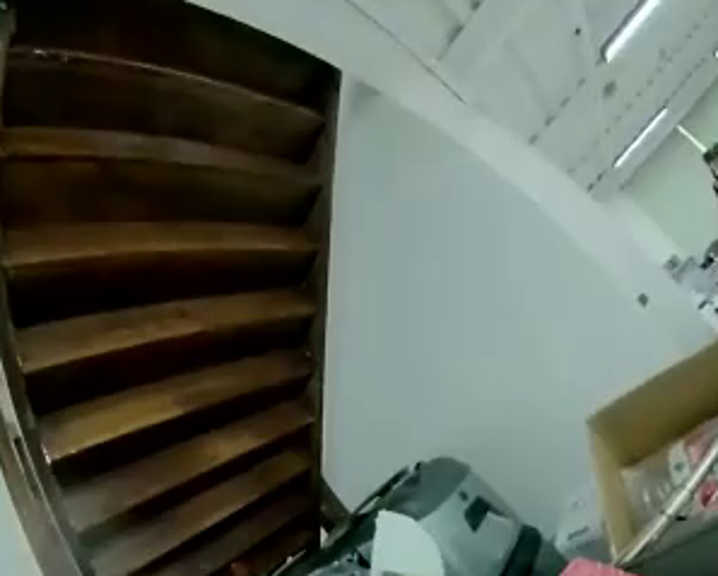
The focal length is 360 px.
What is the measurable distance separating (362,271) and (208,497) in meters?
1.20

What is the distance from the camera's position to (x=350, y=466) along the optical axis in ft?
5.56

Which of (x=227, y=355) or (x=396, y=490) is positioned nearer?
(x=396, y=490)

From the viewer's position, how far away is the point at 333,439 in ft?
5.71

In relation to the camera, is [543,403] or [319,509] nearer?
[543,403]

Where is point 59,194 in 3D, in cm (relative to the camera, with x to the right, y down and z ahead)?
(-81.6, -30.7, 87.9)

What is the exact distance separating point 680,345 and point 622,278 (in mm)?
305

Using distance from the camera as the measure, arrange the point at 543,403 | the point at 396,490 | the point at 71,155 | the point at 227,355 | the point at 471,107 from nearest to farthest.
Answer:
1. the point at 71,155
2. the point at 396,490
3. the point at 543,403
4. the point at 227,355
5. the point at 471,107

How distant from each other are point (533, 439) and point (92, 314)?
1.58 metres

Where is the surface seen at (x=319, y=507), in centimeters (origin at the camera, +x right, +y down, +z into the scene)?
(-24.3, 124.2, 181.7)

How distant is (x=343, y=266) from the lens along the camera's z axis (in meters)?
1.64

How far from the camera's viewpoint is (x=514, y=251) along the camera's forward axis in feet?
4.17

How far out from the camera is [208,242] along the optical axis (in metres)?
1.23

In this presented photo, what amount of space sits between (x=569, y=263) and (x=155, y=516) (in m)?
1.83

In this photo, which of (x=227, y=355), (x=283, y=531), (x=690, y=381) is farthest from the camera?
(x=283, y=531)

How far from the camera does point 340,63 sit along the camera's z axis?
139.3 centimetres

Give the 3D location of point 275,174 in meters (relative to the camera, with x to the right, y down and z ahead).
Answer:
(-0.313, -0.439, 1.416)

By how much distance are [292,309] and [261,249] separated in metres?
0.30

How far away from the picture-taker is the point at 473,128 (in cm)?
165.1

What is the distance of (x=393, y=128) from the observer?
60.58 inches

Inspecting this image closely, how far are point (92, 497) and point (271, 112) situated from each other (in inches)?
59.58

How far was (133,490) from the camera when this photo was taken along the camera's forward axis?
1.02m
